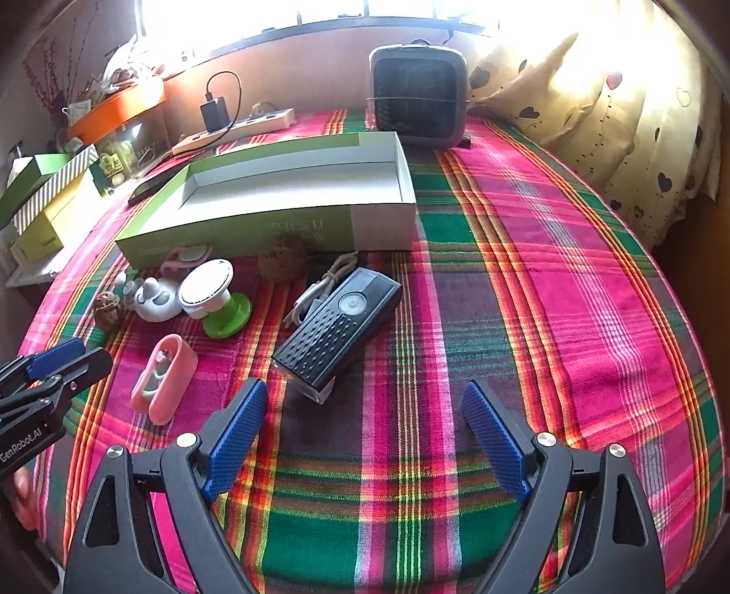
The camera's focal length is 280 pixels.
Is the distance from the camera to point (567, 162) greater than the distance to point (553, 110)?
Answer: yes
Is the distance from the camera to point (241, 121) greater than the distance to point (406, 99)?
Answer: yes
Is the distance from the camera to point (304, 171) greater than the distance to point (544, 273)?
Answer: yes
I'm checking: point (467, 400) further than 20 centimeters from the camera?
Answer: no
